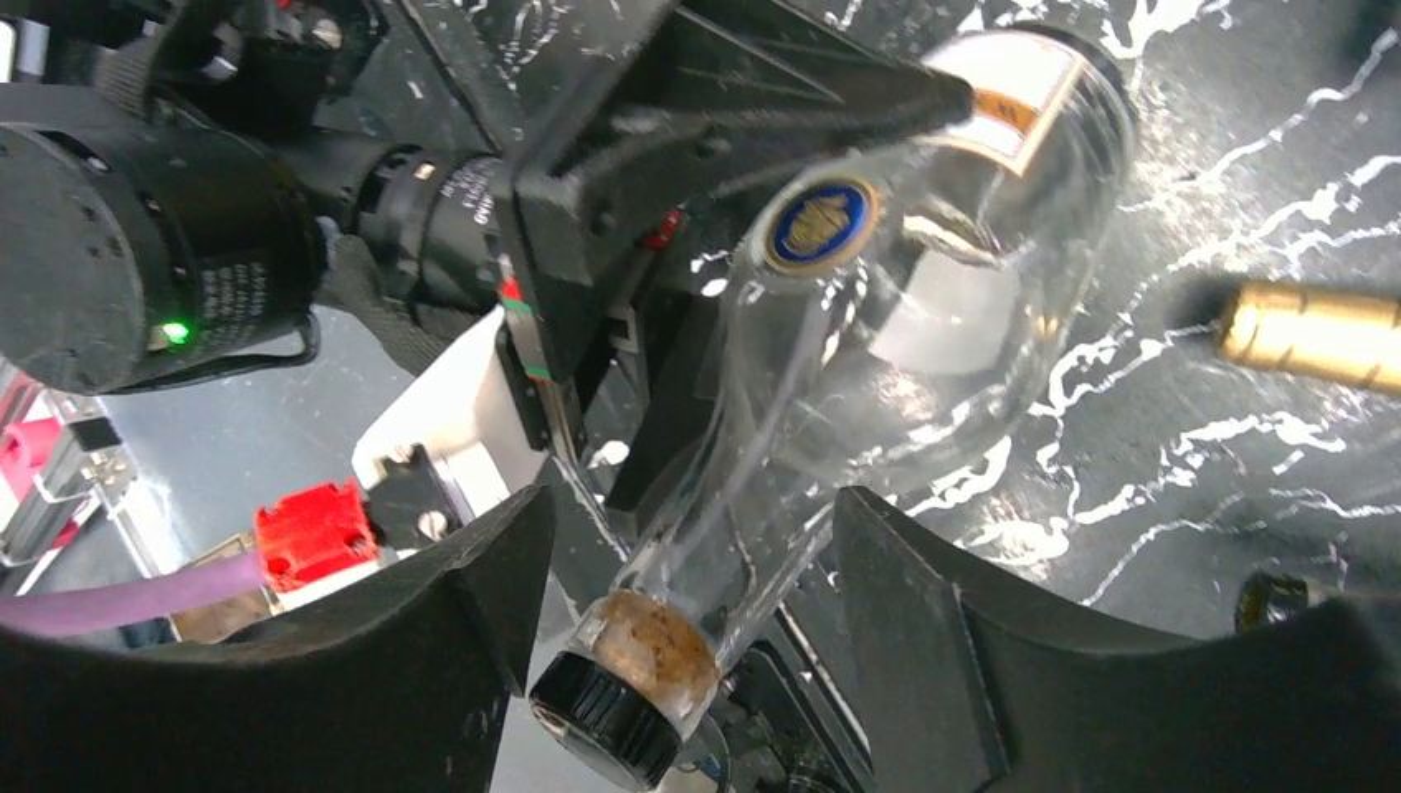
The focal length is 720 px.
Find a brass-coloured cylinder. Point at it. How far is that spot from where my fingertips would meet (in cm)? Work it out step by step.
Where the fingertips would meet: at (692, 496), depth ~ 14.9 cm
Brass-coloured cylinder: at (1322, 331), depth ~ 21.6 cm
Ahead = object depth - fingertip depth = 21.6 - 14.9 = 6.7 cm
Right of the fingertips ~ 19.1 cm
Down from the fingertips ~ -4.1 cm
Distance = sqrt(ahead**2 + right**2 + down**2) = sqrt(6.7**2 + 19.1**2 + (-4.1)**2) = 20.7 cm
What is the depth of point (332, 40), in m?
0.417
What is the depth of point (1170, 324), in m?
0.274
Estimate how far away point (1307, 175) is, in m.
0.247
